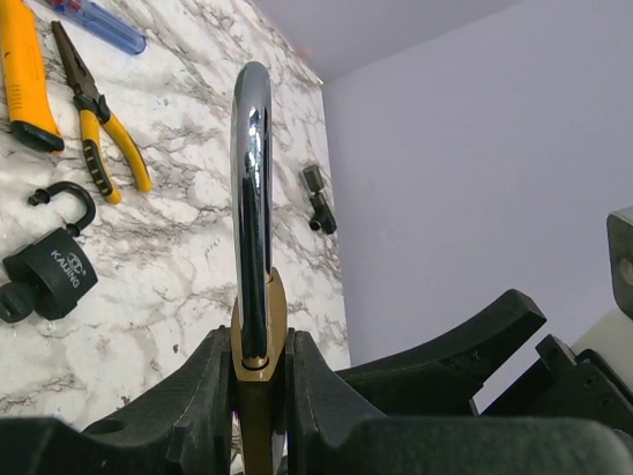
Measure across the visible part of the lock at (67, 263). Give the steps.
Real span ~ 5.7 cm
Endpoints: (27, 247), (96, 275)
Span in the image = sqrt((96 - 27)**2 + (275 - 247)**2) = 74 px
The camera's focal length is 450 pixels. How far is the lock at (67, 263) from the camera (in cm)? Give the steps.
Distance from the camera = focal length * real span / span in the image = 450 * 5.7 / 74 = 34.7 cm
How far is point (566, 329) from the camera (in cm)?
69.3
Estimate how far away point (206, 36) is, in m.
0.604
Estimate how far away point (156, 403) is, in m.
0.085
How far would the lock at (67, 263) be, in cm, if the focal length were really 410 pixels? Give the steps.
Distance from the camera = focal length * real span / span in the image = 410 * 5.7 / 74 = 31.6 cm
